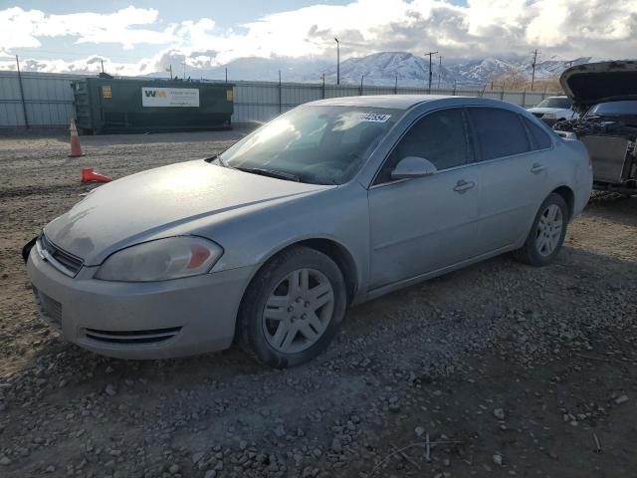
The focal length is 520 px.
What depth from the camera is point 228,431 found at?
98.5 inches

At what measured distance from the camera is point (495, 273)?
4695 mm

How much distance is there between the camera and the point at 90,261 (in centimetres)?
264

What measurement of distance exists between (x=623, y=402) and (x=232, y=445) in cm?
211

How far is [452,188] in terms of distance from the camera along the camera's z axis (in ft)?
12.3

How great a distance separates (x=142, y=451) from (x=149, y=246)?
3.18 feet

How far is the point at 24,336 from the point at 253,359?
1546 millimetres

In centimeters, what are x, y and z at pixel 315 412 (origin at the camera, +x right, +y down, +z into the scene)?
(-2, 89, 266)

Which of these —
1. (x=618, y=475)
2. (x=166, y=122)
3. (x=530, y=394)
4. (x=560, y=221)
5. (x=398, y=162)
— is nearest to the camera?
(x=618, y=475)

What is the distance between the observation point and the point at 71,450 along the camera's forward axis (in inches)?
92.3

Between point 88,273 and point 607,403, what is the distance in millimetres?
2838

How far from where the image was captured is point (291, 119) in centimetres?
423

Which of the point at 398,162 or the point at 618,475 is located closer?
the point at 618,475

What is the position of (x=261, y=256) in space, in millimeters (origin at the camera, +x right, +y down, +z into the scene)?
(-302, 92, 2729)

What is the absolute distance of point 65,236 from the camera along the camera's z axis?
2938mm

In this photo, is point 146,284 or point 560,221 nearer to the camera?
point 146,284

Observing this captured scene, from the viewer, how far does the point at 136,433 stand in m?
2.47

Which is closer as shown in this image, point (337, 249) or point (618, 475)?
point (618, 475)

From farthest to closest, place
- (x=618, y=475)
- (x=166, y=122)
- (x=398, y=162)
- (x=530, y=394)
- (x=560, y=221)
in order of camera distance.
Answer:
(x=166, y=122) > (x=560, y=221) > (x=398, y=162) > (x=530, y=394) > (x=618, y=475)

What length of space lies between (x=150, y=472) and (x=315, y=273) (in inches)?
52.7

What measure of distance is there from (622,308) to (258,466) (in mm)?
3203

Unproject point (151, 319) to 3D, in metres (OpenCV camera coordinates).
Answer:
(-0.83, 0.40, 2.56)

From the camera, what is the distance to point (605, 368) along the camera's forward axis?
10.4 ft
